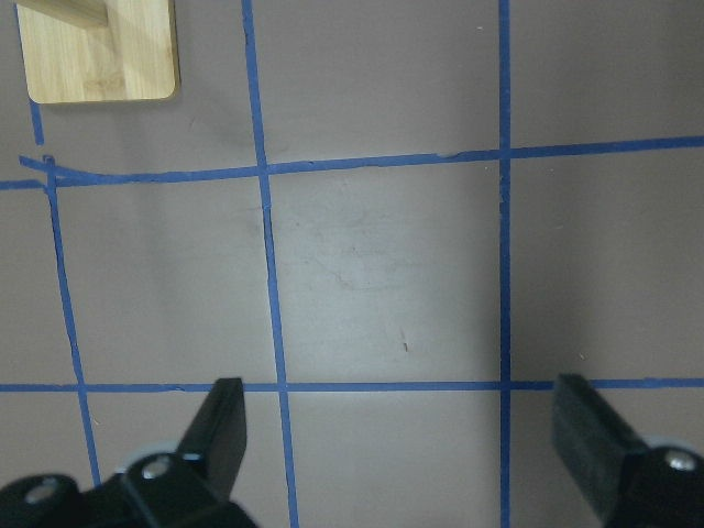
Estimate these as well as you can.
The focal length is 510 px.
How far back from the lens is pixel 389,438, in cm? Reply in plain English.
That's 53.8 centimetres.

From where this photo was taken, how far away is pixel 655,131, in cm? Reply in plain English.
Close to 47.3 centimetres.

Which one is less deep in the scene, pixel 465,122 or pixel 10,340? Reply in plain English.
Closer: pixel 465,122

